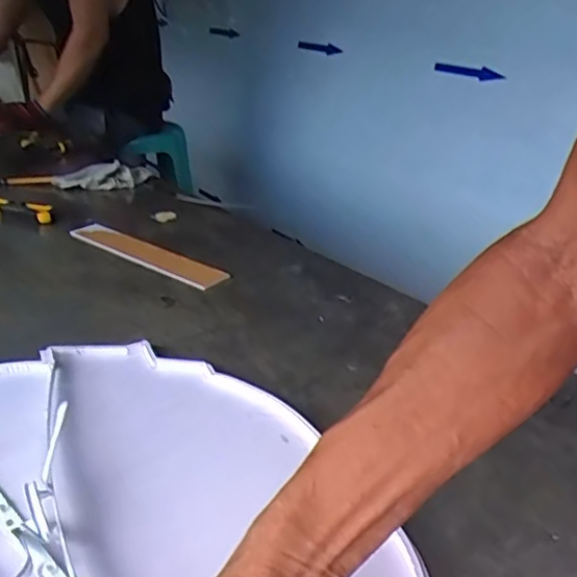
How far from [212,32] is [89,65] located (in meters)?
0.757

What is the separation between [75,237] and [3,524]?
65.2 cm

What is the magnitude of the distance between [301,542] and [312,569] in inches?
0.55

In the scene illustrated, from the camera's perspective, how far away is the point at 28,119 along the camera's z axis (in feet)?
7.115

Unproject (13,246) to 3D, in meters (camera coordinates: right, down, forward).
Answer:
(-0.466, -0.071, 1.041)

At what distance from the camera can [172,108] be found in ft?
6.848

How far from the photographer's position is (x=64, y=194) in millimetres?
1299

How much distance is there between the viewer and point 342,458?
318 millimetres

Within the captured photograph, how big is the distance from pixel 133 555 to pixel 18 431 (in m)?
0.188

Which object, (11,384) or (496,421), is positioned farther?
(11,384)

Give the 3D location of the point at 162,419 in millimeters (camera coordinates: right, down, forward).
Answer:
(-118, 122, 576)

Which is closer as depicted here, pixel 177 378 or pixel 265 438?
pixel 265 438

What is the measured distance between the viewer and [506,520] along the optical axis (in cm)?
48.5

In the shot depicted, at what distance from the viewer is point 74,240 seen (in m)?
1.037

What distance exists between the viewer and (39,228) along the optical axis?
1.085 metres

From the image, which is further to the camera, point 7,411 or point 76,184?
point 76,184

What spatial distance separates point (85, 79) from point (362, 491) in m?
1.686

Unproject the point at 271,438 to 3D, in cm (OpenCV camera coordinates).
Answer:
(-1.6, 13.7, 55.9)

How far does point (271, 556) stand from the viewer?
28.9 centimetres

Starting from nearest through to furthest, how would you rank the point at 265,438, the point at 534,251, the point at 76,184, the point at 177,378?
the point at 534,251, the point at 265,438, the point at 177,378, the point at 76,184

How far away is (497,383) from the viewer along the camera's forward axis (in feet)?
1.098

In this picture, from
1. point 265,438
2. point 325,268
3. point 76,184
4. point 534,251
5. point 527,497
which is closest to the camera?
point 534,251

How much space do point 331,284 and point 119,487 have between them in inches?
17.54
